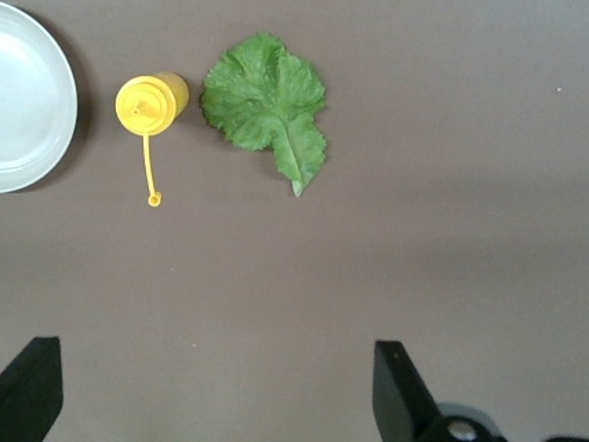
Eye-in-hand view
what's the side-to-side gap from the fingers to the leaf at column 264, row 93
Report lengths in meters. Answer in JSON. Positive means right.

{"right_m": 0.022}

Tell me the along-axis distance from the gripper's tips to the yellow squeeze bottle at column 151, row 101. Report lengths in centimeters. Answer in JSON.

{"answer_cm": 26.0}

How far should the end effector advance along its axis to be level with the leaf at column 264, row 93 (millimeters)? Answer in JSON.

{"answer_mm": 395}

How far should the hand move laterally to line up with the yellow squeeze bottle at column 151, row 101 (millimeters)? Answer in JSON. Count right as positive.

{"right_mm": -69}

